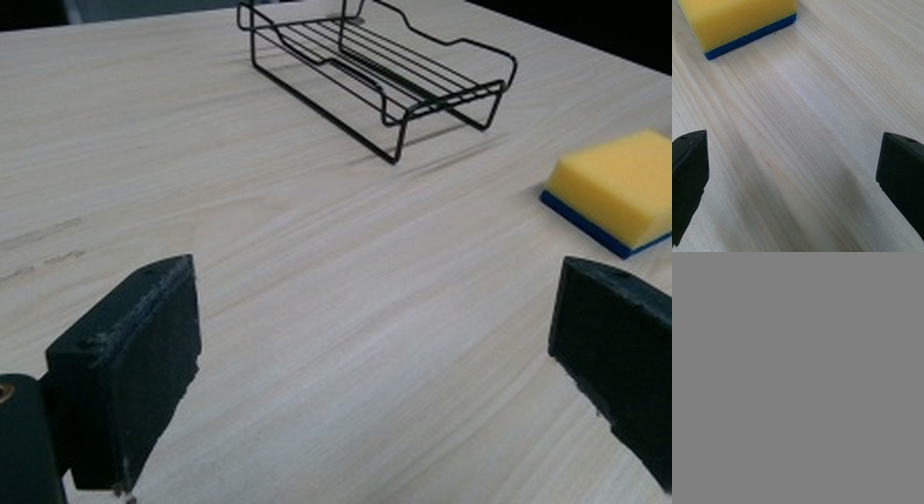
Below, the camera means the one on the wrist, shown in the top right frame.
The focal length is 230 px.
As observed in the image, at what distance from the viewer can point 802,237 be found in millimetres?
113

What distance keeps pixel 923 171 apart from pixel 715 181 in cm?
9.7

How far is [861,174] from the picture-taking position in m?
0.125

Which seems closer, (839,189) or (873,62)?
(839,189)

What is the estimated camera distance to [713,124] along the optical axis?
132 millimetres

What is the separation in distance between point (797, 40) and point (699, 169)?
114 millimetres

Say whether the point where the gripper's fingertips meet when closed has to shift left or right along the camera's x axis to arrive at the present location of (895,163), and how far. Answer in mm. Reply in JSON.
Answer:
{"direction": "right", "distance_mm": 38}

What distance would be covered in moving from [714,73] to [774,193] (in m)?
0.087

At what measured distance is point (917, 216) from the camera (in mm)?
76

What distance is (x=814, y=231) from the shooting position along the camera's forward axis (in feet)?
0.375

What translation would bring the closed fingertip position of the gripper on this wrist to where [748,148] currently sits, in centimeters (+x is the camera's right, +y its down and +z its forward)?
(-2.4, 0.6, 1.5)

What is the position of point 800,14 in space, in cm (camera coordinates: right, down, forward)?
(0.2, -8.1, 16.6)

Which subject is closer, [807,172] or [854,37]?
[807,172]

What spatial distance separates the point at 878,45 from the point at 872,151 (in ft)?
0.239

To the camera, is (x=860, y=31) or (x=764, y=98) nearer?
(x=764, y=98)

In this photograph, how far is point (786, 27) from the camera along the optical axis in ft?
0.527

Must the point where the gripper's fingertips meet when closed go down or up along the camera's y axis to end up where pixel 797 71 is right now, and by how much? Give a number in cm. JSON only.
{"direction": "up", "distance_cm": 4.1}

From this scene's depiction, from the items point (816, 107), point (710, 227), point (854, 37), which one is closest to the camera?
point (710, 227)

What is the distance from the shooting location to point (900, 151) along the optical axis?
0.081 metres

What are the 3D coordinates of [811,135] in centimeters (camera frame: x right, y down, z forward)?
(0.7, 0.5, 13.2)

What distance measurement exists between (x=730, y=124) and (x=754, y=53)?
0.053 m

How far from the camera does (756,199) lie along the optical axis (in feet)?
0.388

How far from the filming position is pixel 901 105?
5.55 inches

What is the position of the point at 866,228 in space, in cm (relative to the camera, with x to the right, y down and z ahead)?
(3.3, 5.0, 11.6)

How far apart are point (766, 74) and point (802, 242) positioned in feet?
0.325

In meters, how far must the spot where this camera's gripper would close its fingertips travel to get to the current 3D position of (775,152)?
0.019

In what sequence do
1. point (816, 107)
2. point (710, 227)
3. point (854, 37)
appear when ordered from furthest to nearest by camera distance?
point (854, 37)
point (816, 107)
point (710, 227)
